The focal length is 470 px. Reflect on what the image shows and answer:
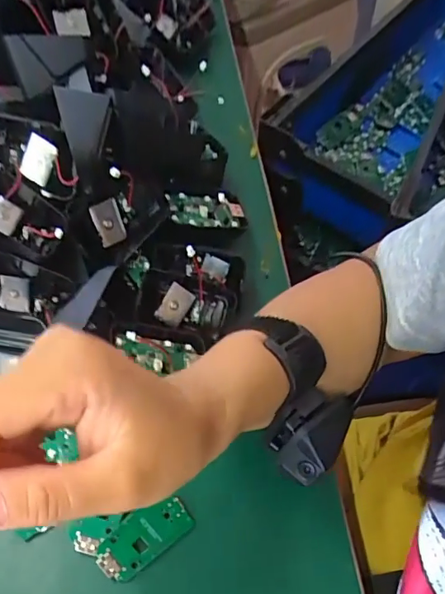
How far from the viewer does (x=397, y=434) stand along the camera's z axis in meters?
0.427

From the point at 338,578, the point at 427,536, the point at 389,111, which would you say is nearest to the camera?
the point at 427,536

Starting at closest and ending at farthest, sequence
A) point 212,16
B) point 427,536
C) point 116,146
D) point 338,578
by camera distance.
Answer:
point 427,536 → point 338,578 → point 116,146 → point 212,16

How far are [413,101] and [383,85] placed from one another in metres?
0.057

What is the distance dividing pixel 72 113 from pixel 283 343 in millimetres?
211

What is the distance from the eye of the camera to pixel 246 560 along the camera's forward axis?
0.316m

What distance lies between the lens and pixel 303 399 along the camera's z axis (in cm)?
27.7

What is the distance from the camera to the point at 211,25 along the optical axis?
622mm

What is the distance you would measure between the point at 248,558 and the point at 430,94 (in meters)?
0.768

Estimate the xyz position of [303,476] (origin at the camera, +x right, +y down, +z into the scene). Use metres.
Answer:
(0.047, 0.104, 0.251)

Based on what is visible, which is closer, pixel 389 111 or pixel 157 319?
pixel 157 319

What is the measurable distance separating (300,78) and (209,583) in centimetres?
181.0

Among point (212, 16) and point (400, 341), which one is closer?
point (400, 341)

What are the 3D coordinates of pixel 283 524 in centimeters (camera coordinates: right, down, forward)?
(4.9, 17.6, 32.8)

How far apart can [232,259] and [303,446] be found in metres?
0.156

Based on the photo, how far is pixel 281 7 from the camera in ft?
4.000

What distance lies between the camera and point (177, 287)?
0.354 meters

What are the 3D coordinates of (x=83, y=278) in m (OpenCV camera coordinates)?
(-0.102, -0.003, 0.361)

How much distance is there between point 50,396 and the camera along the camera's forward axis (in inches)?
5.67

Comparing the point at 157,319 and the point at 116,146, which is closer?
the point at 157,319

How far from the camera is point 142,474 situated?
6.18 inches

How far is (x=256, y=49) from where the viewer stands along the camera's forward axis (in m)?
1.168

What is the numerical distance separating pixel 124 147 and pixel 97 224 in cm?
7.0
